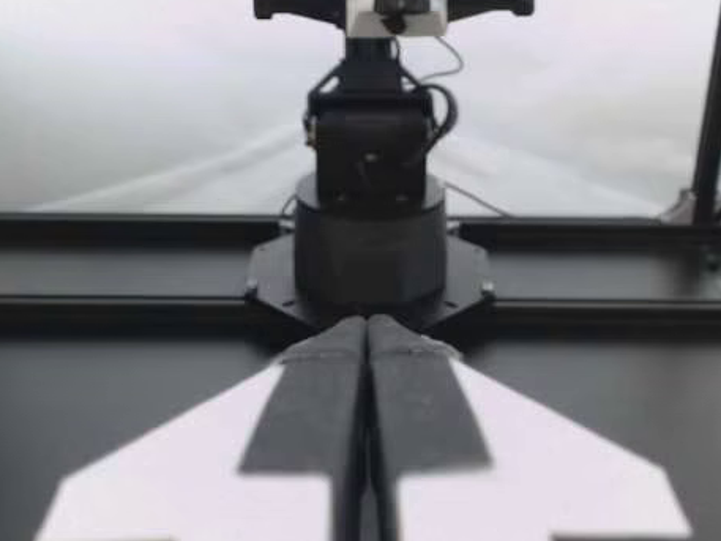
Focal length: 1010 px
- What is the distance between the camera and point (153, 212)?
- 96.5 centimetres
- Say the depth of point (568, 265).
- 88.9 centimetres
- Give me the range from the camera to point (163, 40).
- 98.8 centimetres
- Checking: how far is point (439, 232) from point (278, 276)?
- 13.9 centimetres
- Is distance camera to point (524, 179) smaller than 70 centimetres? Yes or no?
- no
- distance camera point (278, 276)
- 82.4 centimetres
